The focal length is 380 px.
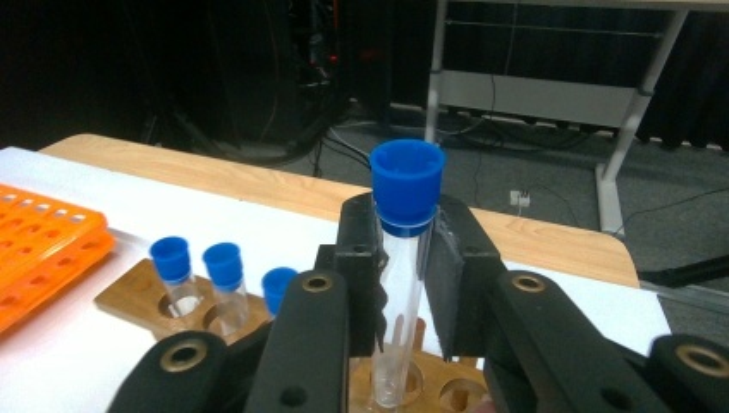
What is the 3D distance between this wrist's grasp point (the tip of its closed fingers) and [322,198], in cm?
34.7

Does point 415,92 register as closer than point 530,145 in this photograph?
No

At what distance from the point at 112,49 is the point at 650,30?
2102mm

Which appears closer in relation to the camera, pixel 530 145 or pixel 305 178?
pixel 305 178

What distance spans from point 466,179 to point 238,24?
42.39 inches

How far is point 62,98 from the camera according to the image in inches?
48.54

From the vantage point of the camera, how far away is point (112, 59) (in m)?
1.351

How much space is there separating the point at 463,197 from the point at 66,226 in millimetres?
1352

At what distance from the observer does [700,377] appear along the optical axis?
0.052m

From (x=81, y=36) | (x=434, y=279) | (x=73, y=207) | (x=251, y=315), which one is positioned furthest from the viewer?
(x=81, y=36)

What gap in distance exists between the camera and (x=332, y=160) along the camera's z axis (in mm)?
1778

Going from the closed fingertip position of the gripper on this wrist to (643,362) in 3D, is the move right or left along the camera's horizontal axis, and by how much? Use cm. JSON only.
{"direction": "right", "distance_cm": 3.7}

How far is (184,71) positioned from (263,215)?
4.307 ft

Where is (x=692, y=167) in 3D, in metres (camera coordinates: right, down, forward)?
(1.473, -0.169, 1.664)

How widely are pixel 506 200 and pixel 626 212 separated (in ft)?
1.466

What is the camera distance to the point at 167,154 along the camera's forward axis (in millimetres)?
552

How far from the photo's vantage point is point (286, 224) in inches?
15.09

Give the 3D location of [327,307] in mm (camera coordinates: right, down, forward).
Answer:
(-6, 17, 63)

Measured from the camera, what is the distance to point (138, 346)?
0.271 m

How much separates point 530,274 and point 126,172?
1.864 ft

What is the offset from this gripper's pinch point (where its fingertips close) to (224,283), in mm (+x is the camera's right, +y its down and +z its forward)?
(-72, 29, 57)

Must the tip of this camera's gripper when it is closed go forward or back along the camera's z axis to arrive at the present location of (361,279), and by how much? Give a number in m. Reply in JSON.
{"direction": "back", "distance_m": 0.038}

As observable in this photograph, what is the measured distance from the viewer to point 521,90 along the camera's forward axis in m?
1.502

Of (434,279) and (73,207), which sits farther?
(73,207)

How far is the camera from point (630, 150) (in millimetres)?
1797

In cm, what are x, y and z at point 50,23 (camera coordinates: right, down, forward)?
(-97.3, -56.7, 115.7)

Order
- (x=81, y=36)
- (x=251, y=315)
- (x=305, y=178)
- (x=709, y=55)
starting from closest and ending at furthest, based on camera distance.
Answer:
(x=251, y=315), (x=305, y=178), (x=81, y=36), (x=709, y=55)
